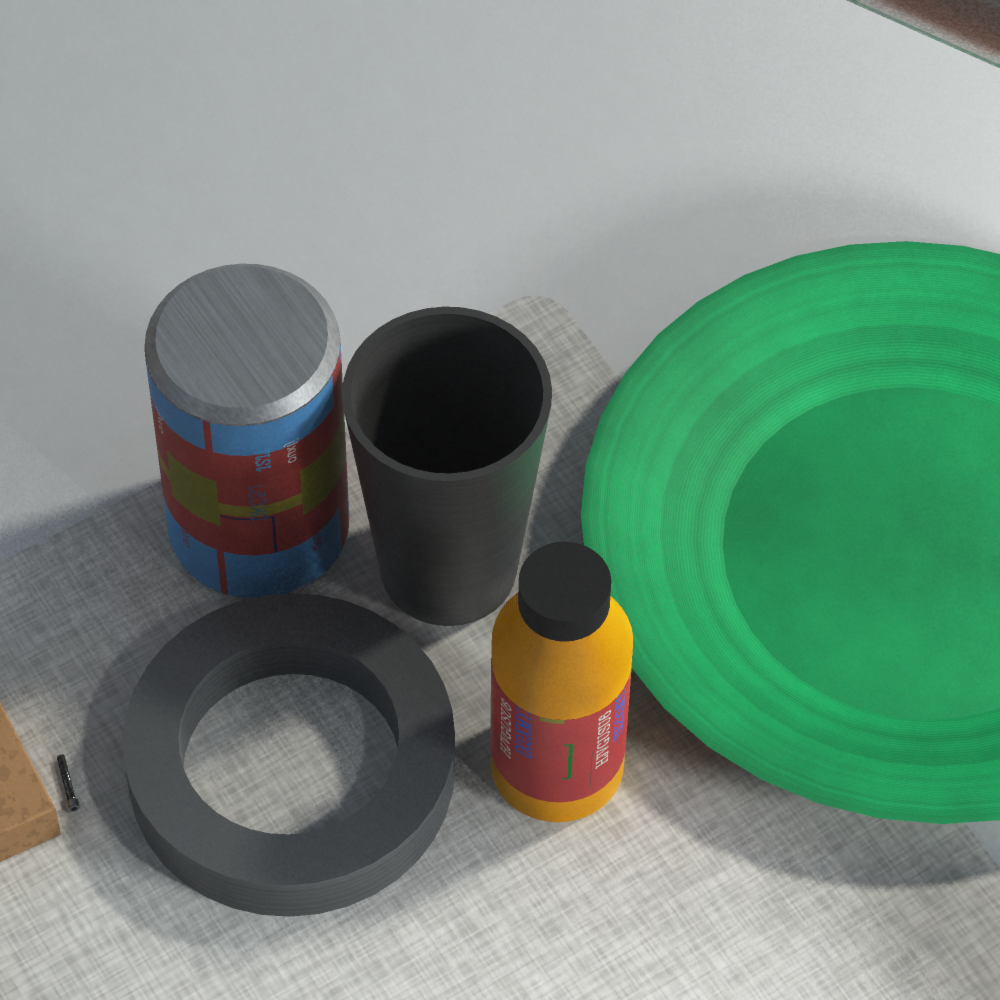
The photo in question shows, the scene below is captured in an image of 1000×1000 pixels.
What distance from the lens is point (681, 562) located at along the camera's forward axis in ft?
4.38

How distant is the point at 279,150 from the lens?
4.737 ft

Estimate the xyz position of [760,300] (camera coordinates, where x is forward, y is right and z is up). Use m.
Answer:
(1.381, 0.097, 0.074)

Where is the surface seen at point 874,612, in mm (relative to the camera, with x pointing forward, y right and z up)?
(1330, 134, -40)

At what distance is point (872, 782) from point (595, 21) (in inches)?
14.31

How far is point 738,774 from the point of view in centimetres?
129.9

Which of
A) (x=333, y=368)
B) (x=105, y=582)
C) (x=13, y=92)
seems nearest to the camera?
(x=333, y=368)

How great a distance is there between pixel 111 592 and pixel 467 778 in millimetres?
149

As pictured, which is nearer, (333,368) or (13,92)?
(333,368)

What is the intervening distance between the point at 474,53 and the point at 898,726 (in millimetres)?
341

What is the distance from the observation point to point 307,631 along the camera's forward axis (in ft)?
4.27

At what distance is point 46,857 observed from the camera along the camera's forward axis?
1280 mm

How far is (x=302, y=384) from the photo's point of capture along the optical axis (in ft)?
4.06

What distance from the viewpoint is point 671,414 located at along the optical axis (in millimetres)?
1360

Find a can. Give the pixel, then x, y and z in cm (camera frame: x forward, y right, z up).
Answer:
[250, 429], at (123.7, -8.3, 2.4)

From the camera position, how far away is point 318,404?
1247 mm

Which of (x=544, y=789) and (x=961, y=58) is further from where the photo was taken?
(x=961, y=58)

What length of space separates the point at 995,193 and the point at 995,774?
0.865 ft
